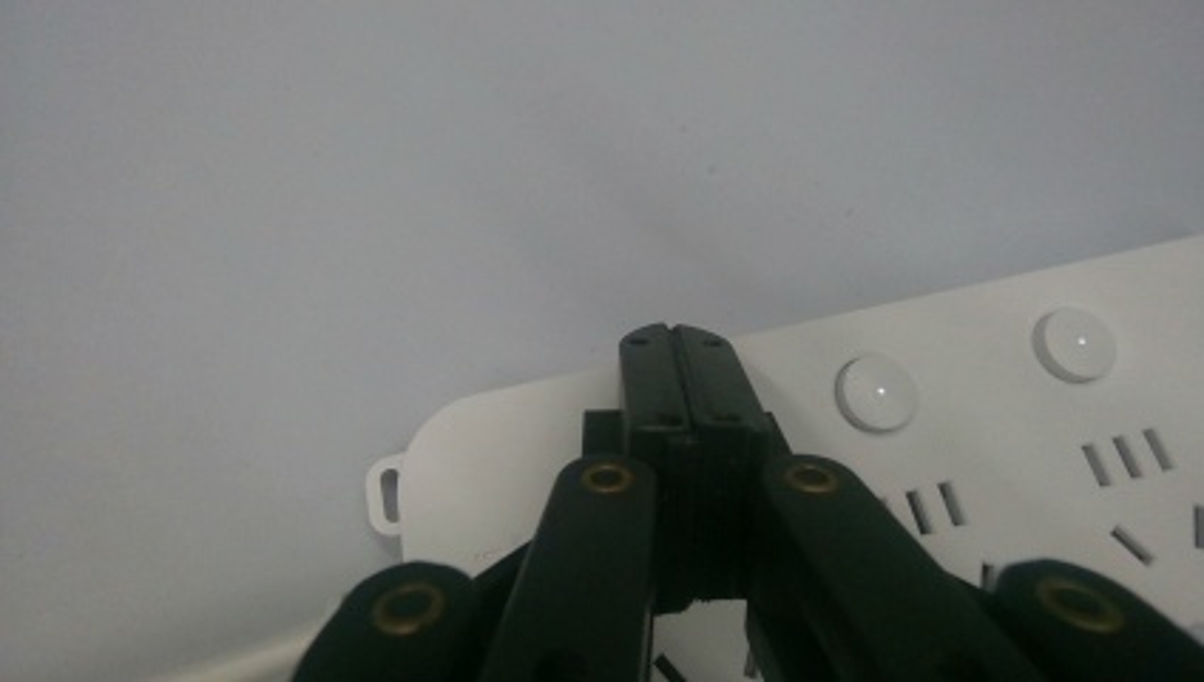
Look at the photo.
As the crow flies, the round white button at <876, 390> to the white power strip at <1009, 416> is 0.026 m.
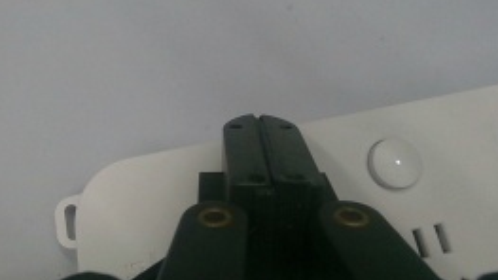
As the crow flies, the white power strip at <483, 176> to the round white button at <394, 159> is 0.026 m.
